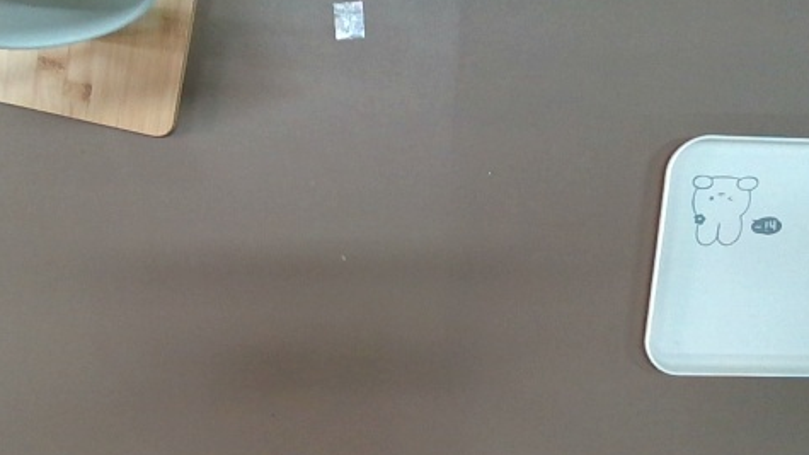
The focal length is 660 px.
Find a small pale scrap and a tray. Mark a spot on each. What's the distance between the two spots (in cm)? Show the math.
Small pale scrap: at (348, 14), depth ≈ 54.0 cm
Tray: at (777, 236), depth ≈ 58.9 cm
Difference across the image ≈ 42.5 cm
Depth difference = 58.9 - 54.0 = 4.9 cm
Distance = √(difference across the image² + depth difference²) = √(42.5² + 4.9²) = 42.8 cm
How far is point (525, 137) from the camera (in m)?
0.565
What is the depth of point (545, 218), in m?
0.581
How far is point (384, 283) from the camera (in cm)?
59.0
